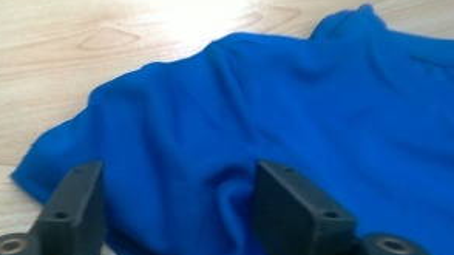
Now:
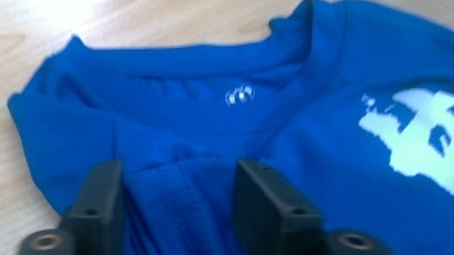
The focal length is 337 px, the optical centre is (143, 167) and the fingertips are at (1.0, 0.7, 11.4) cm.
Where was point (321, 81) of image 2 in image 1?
out of view
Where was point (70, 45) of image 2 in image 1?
[361, 10]
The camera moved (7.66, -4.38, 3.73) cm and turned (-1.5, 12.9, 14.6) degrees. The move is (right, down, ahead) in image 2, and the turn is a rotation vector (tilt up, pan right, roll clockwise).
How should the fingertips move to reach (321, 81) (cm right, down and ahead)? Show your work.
Same point in image 1: out of view, so can't triangulate
Depth by eye ≈ 15.7 cm
Right of the camera = (x − centre x) × depth / focal length = (321 − 143) × 15.7 / 337 = 8.3 cm
Down from the camera = (y − centre y) × depth / focal length = (81 − 167) × 15.7 / 337 = -4.0 cm
Offset = (right, down, depth) − fingertips = (8.3, -4.0, 15.7) − (1.0, 0.7, 11.4) = (7.3, -4.7, 4.3) cm
Would closing now pinch that exact spot? no
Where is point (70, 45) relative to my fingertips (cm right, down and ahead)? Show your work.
Same point in image 1: (361, 10)
Lens distortion: small
Without the rotation = (361, 10) rotated by (1.5, -12.9, -14.6) degrees = (227, -22)
Disparity in x = 227 − 70 = 157 px
Pixels from centre = 227 − 143 = 84 px
Depth = (focal length × move right − pixels from centre × move ahead) / disparity = (337 × 7.66 − 84 × 3.73) / 157 = (2581.42 − 313.32) / 157 = 2268.1 / 157 = 14.4 cm
Right of the camera = (x − centre x) × depth / focal length = (70 − 143) × 14.4 / 337 = -3.1 cm
Down from the camera = (y − centre y) × depth / focal length = (45 − 167) × 14.4 / 337 = -5.2 cm
Offset = (right, down, depth) − fingertips = (-3.1, -5.2, 14.4) − (1.0, 0.7, 11.4) = (-4.1, -5.9, 3.0) cm
Would closing now pinch that exact spot? no
